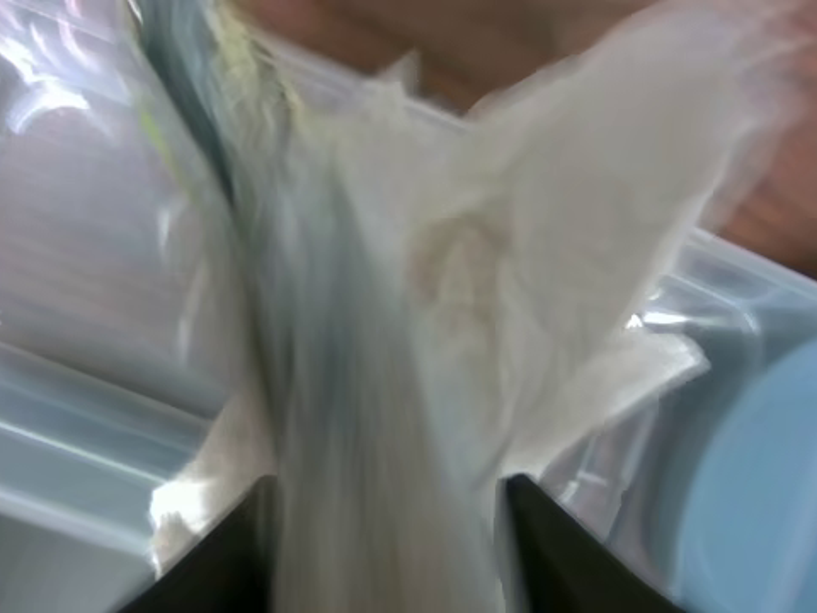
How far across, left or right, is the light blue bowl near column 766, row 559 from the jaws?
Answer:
right: 185 millimeters
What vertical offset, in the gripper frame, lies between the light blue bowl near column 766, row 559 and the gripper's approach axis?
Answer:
down: 157 millimeters
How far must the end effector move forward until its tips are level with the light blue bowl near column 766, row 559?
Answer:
around 117 millimeters
